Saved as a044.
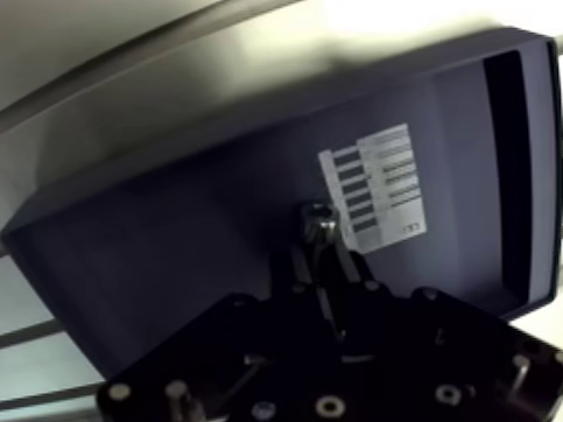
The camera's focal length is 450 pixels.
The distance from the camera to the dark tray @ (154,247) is 6.8 inches.
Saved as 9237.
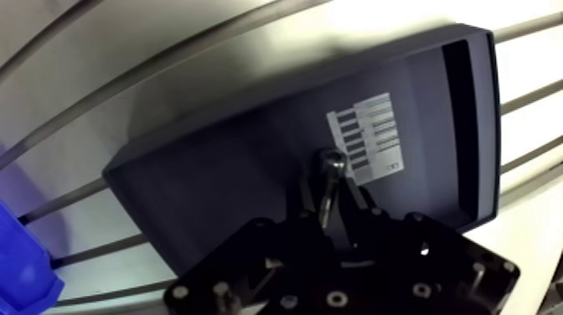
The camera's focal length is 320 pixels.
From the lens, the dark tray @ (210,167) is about 7.0 inches away.
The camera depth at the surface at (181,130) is 5.8 inches.
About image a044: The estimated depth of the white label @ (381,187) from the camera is 6.8 inches.
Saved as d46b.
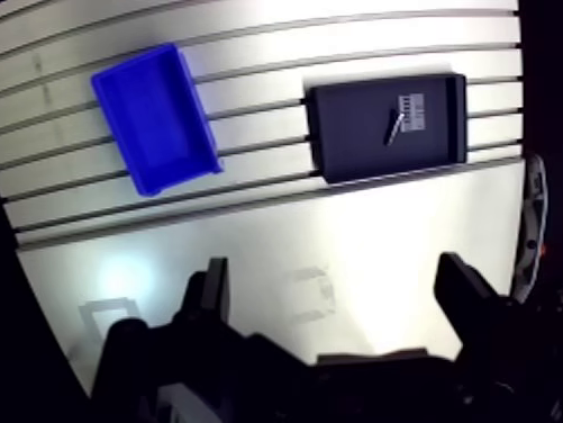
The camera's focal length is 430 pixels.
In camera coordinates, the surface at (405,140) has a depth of 22.4 inches.
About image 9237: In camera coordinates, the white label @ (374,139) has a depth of 6.7 inches.
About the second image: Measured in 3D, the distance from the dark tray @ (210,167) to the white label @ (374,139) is 3.6 inches.
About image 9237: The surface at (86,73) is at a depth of 6.1 inches.
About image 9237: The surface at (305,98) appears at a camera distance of 6.3 inches.
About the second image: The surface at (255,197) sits 7.4 inches from the camera.
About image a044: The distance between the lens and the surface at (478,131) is 6.5 inches.
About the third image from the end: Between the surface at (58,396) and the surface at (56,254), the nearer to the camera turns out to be the surface at (56,254).
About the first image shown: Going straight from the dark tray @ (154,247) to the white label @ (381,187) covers 3.7 inches.
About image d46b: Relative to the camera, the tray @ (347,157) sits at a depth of 22.4 inches.
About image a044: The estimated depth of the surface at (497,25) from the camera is 6.0 inches.
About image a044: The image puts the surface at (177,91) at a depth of 6.0 inches.
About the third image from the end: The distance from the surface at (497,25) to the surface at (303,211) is 4.3 inches.
